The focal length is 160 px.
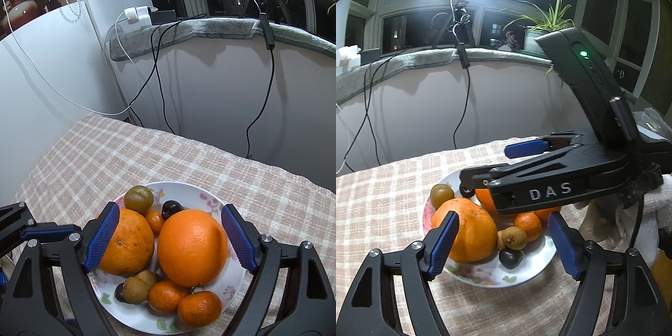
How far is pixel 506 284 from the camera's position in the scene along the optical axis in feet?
0.420

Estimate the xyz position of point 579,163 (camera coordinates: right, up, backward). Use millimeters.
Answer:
(38, 3, -74)

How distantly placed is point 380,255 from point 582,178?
0.117 metres

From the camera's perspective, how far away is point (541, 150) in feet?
0.603

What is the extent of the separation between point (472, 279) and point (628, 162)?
0.165m

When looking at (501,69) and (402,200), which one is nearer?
(402,200)

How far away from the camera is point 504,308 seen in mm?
127

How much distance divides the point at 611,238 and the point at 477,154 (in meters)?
0.271

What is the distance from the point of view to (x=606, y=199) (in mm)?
112

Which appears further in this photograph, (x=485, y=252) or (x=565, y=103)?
(x=565, y=103)

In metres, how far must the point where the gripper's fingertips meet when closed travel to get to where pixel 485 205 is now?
0.068

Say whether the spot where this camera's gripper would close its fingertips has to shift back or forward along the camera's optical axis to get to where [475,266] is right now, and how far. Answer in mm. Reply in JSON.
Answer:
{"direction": "forward", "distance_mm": 19}

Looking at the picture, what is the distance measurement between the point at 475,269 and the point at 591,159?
15.5 cm

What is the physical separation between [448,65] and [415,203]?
1.061ft

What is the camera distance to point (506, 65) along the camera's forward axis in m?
0.373

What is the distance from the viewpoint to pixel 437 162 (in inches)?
11.14

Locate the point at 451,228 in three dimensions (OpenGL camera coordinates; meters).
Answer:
(-0.037, -0.041, -0.100)

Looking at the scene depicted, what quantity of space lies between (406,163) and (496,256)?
0.236 meters

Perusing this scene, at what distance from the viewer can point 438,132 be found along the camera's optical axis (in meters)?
0.432

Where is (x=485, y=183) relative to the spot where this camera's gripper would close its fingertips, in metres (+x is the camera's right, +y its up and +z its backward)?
(-0.014, 0.026, 0.010)

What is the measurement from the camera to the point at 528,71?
407 mm

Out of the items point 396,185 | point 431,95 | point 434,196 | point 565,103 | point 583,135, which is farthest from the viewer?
point 565,103

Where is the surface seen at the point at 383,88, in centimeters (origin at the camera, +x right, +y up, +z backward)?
(-29.6, 19.8, -26.9)

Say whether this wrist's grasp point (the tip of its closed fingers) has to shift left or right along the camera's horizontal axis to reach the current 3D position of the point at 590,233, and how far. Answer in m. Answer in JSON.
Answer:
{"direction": "right", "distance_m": 0.081}

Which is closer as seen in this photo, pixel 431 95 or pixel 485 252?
pixel 485 252

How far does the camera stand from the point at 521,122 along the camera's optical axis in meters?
0.538

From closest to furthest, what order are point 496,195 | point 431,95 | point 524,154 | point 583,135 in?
point 496,195 < point 583,135 < point 524,154 < point 431,95
